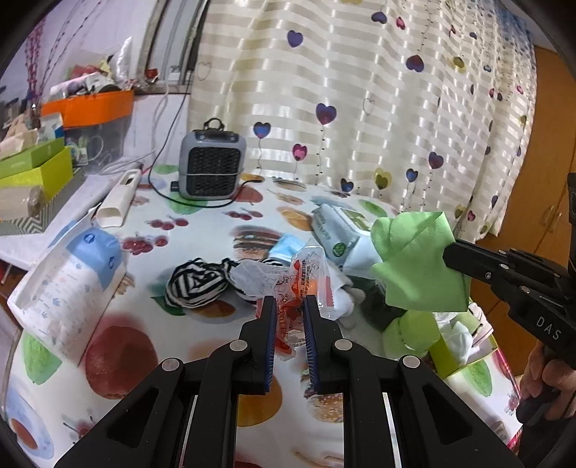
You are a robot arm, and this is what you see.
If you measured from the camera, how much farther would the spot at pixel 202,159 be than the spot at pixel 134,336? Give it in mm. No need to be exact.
171 millimetres
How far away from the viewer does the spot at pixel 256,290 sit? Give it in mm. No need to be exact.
127 millimetres
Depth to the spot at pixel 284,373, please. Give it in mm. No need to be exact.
189 millimetres
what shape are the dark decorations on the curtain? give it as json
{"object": "dark curtain decorations", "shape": "heart"}
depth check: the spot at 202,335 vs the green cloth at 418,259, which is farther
The spot at 202,335
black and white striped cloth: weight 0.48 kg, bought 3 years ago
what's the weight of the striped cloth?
0.48 kg
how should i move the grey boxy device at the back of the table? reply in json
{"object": "grey boxy device", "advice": "lift it by the handle on top and keep the cable from snagging"}
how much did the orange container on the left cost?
i can't tell its price from a photo.
